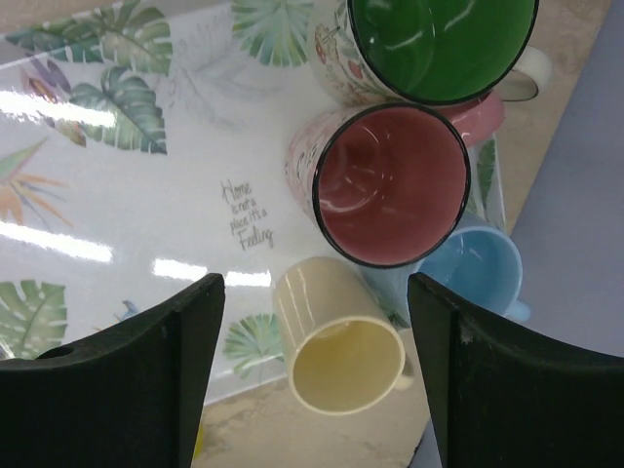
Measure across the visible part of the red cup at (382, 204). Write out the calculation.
True size: about 8.4 cm
Endpoints: (370, 106), (390, 267)
Size in the image = sqrt((390 - 370)^2 + (267 - 106)^2) = 162 px
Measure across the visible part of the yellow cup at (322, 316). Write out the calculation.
True size: about 12.1 cm
Endpoints: (296, 264), (367, 406)
Size in the image = sqrt((367 - 296)^2 + (406 - 264)^2) = 159 px
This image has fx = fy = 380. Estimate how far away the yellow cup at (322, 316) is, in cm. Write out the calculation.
Distance = focal length * true size / size in the image = 380 * 12.1 / 159 = 28.9 cm
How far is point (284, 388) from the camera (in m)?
0.371
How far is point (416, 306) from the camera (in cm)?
13.7
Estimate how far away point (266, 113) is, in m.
0.285
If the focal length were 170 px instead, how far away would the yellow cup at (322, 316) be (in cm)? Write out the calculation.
Distance = focal length * true size / size in the image = 170 * 12.1 / 159 = 12.9 cm
